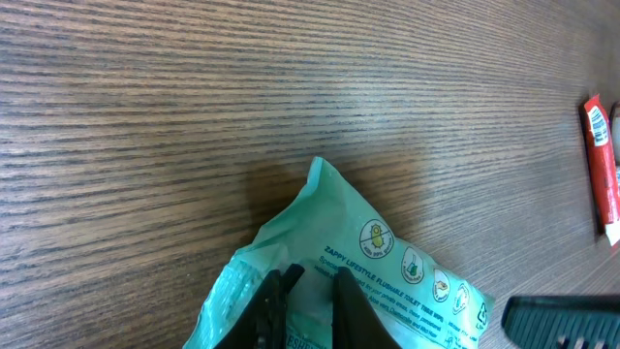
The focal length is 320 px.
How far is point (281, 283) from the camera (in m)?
0.09
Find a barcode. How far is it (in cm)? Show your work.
Position in the image: (597, 120)
Edges: (594, 106), (602, 145)
Span in the image = sqrt((602 - 594)**2 + (145 - 106)**2) = 40 px
Real span ~ 3.5 cm
Depth = focal length * real span / span in the image = 320 * 3.5 / 40 = 28.0 cm
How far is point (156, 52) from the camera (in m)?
0.09
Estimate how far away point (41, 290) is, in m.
0.07
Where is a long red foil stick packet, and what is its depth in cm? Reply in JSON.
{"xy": [604, 179], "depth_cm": 27.6}
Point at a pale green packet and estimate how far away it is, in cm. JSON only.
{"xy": [330, 233], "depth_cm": 9.5}
